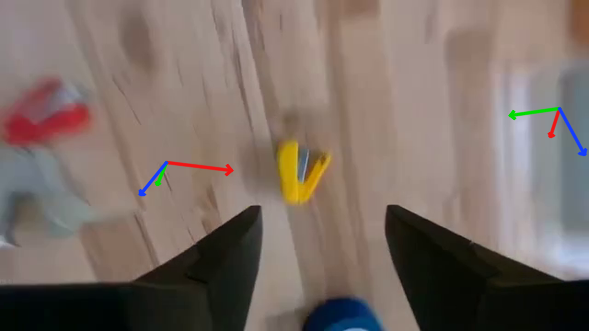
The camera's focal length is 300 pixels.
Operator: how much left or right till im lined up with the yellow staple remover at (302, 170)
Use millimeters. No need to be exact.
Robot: 8 mm left.
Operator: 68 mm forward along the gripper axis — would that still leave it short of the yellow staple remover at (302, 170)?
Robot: Yep.
